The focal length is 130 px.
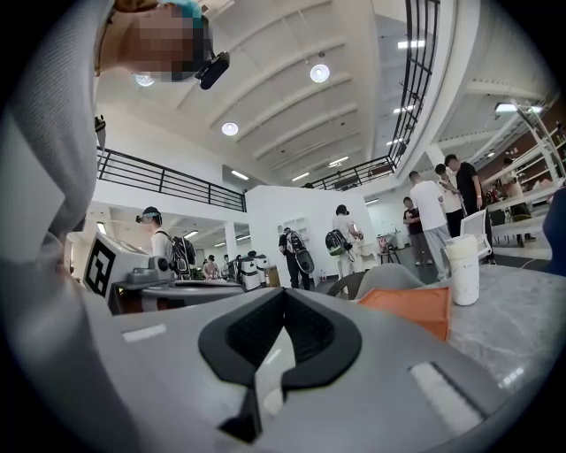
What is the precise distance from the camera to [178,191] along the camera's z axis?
2960 millimetres

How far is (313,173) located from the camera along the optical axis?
27.031ft

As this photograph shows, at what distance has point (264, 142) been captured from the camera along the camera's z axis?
227.82 inches

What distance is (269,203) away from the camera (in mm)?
4451

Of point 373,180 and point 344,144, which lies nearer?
point 373,180

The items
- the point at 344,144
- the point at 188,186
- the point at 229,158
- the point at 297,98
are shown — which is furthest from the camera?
the point at 344,144

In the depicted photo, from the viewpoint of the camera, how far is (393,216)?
461.9 cm

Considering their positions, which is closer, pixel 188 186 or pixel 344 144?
pixel 188 186

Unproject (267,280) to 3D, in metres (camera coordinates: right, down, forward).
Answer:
(-0.538, 1.637, 3.465)

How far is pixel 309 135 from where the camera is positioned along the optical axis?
5.639 m

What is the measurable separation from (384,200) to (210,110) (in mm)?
7615

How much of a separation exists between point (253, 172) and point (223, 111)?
3.114 metres

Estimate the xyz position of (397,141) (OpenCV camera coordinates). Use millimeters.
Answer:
(3632, -2646, 3224)

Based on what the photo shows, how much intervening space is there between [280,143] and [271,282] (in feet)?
19.404

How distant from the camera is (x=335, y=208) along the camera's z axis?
3.487m

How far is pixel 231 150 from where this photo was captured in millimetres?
5231

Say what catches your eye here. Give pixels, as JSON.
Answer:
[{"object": "container", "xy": [461, 271]}, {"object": "orange box", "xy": [411, 310]}]

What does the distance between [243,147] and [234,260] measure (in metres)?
5.310
